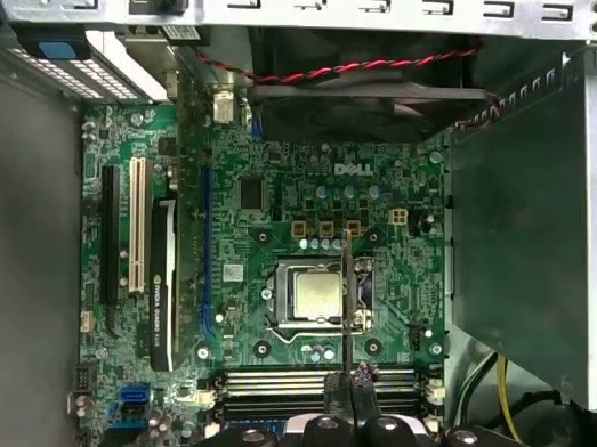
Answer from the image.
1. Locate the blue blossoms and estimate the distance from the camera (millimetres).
Blue blossoms not visible.
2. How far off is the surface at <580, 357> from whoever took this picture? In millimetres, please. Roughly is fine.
About 172 mm.
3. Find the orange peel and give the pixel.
Orange peel not found.
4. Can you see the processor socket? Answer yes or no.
Yes.
